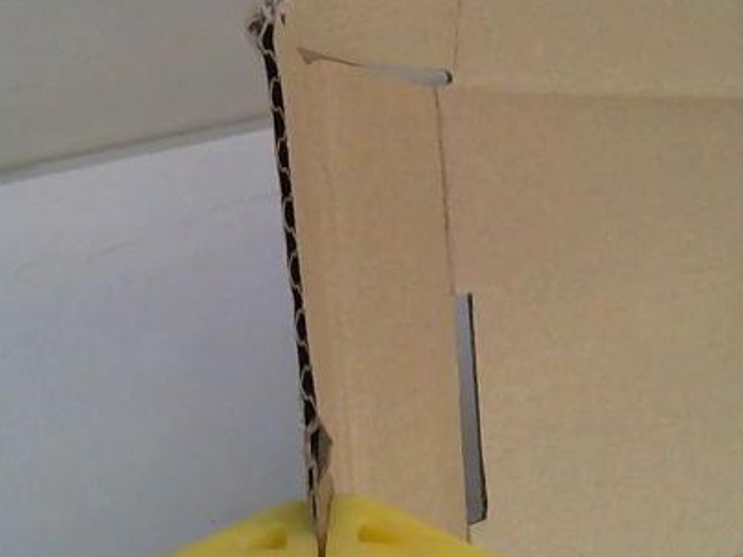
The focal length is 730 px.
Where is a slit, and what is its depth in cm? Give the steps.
Position in the image: (464, 302)
Opposite edges: (463, 295), (477, 522)
Span in pixels = sqrt((477 - 463)^2 + (522 - 295)^2) = 227 px
Real span ≈ 5.8 cm
Distance = focal length * real span / span in pixels = 730 * 5.8 / 227 = 18.7 cm
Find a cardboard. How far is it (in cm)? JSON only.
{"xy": [648, 170], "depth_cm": 21.1}
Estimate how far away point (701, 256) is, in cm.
22.7
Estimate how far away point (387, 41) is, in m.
0.16
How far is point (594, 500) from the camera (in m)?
0.21
